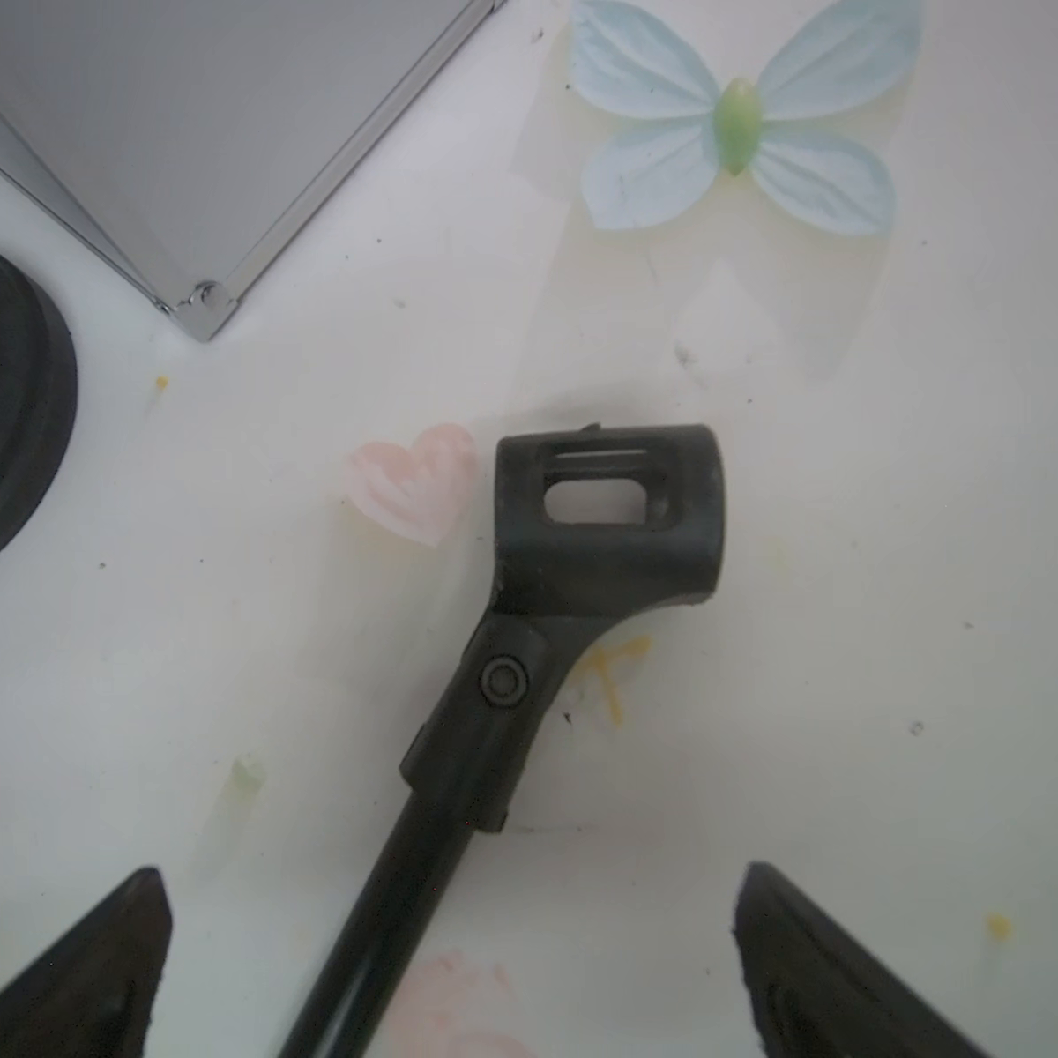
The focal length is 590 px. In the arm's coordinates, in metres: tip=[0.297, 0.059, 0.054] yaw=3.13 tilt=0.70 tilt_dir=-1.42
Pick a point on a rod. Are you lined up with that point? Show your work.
Rod: at (381, 927)
Spot straight below the gripper: (475, 844)
Offset right in the picture: about -0.021 m
Offset up in the picture: about -0.015 m
Picture right, in the arm's axes = (cos(yaw), sin(yaw)) = (cos(3.13), sin(3.13)) = (-1.000, 0.012)
Picture up, in the arm's axes = (-sin(yaw), cos(yaw)) = (-0.012, -1.000)
Move = offset right * picture right + offset up * picture up = -0.021 * (-1.000, 0.012) + (-0.015) * (-0.012, -1.000) = (0.021, 0.015) m
Target = tip + move = (0.297, 0.059) + (0.021, 0.015) = (0.318, 0.074) m
Distance to move = sqrt(0.021^2 + 0.015^2) = 0.026 m
Lined up (within 0.02 m)? 0.026 >= 0.02, so no
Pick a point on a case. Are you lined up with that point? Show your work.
Case: at (169, 118)
Spot straight below the gripper: (475, 844)
Offset right in the picture: about -0.072 m
Offset up in the picture: about 0.156 m
Picture right, in the arm's axes = (cos(yaw), sin(yaw)) = (cos(3.13), sin(3.13)) = (-1.000, 0.012)
Picture up, in the arm's axes = (-sin(yaw), cos(yaw)) = (-0.012, -1.000)
Move = offset right * picture right + offset up * picture up = -0.072 * (-1.000, 0.012) + 0.156 * (-0.012, -1.000) = (0.070, -0.157) m
Target = tip + move = (0.297, 0.059) + (0.070, -0.157) = (0.367, -0.098) m
Distance to move = sqrt(0.070^2 + (-0.157)^2) = 0.172 m
Lined up (within 0.02 m)? 0.172 >= 0.02, so no
